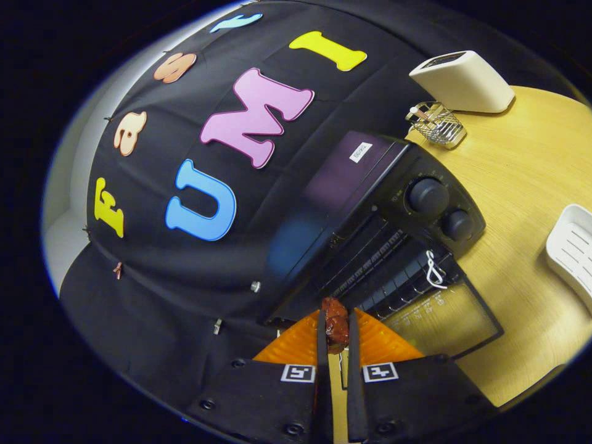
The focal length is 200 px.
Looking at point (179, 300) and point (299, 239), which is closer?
point (299, 239)

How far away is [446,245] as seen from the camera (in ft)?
0.569

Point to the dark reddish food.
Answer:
(336, 325)

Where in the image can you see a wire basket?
(437, 124)

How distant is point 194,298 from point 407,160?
112.2 cm

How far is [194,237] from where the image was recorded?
790 mm

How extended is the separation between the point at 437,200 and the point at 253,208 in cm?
66.3

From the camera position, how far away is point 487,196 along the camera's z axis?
0.192m

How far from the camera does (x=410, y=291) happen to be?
21.7 centimetres

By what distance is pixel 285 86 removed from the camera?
0.540 meters

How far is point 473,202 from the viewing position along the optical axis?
5.64 inches

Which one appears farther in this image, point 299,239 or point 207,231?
point 207,231

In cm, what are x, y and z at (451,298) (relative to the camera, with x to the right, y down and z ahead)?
(19.4, 11.4, 18.4)

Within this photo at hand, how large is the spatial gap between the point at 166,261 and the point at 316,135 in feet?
2.996

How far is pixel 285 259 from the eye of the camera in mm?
273

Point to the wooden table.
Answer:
(539, 166)

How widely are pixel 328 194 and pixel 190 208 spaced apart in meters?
0.692

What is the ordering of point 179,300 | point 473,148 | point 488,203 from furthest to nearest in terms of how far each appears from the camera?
point 179,300 > point 473,148 > point 488,203

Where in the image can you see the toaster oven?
(378, 229)

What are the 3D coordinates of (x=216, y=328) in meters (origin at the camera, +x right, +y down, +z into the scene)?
(-0.425, 0.583, 0.808)

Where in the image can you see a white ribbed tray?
(587, 256)

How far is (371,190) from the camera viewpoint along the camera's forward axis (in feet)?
0.500

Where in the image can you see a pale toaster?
(465, 80)
